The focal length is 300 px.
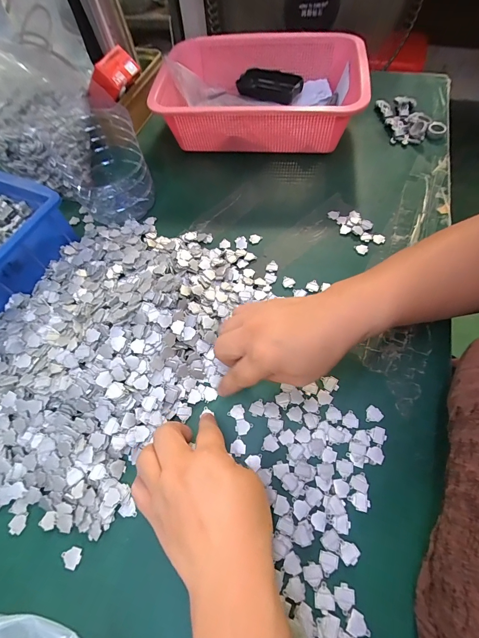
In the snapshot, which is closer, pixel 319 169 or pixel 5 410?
pixel 5 410

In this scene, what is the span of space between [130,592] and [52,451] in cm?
13.1

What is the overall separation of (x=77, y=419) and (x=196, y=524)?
152 millimetres

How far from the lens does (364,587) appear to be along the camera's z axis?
0.729ft

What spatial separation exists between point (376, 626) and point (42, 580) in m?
0.251

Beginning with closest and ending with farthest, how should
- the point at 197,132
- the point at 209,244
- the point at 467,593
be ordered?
the point at 467,593 → the point at 209,244 → the point at 197,132

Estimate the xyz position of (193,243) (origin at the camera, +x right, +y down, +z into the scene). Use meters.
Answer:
(-0.059, -0.096, 0.389)

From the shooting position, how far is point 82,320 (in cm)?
31.4

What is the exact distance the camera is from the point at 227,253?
381 millimetres

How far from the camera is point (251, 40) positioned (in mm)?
491

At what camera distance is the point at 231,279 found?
1.154 ft

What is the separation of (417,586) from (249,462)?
0.143 m

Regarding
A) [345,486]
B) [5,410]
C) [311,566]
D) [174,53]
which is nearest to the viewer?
[311,566]

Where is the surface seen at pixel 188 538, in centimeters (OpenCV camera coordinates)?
(-3.2, 13.6, 18.8)

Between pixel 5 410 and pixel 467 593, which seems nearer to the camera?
pixel 467 593

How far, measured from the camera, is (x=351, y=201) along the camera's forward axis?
16.28 inches

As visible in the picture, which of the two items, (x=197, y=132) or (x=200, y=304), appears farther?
(x=197, y=132)

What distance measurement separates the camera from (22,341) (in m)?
0.313

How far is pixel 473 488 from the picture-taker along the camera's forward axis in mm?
185

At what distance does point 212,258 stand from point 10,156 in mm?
309

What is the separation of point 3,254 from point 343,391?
1.263 feet

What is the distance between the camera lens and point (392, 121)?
19.03 inches

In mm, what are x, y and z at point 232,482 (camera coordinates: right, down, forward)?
(-4, 108, 202)
